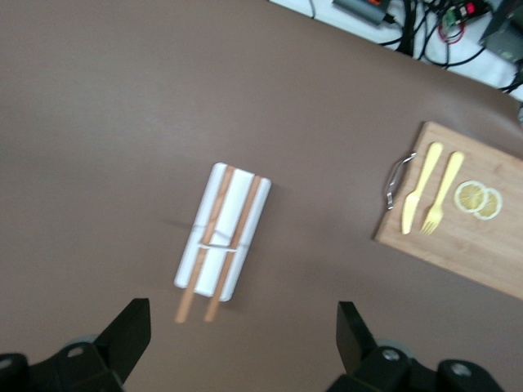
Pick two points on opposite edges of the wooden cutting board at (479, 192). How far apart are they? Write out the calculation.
Actual size ≈ 24.0 cm
Edges: (448, 269), (497, 150)
Apparent size = √((497 − 448)² + (269 − 150)²) = 129 px
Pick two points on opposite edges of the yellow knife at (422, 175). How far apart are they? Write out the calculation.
Actual size ≈ 17.1 cm
Edges: (402, 229), (436, 142)
Apparent size = √((436 − 402)² + (229 − 142)²) = 93 px
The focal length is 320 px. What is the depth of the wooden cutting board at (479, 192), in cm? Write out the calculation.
Depth = focal length × actual size ÷ apparent size = 320 × 24.0 ÷ 129 = 59.5 cm
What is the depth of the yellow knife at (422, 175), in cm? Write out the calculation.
Depth = focal length × actual size ÷ apparent size = 320 × 17.1 ÷ 93 = 58.8 cm
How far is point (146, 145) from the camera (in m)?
0.570
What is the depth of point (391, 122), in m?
0.584
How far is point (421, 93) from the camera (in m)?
0.581
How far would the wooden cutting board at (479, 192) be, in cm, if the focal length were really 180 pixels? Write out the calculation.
Depth = focal length × actual size ÷ apparent size = 180 × 24.0 ÷ 129 = 33.5 cm
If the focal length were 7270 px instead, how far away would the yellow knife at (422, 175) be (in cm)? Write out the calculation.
Depth = focal length × actual size ÷ apparent size = 7270 × 17.1 ÷ 93 = 1336.7 cm
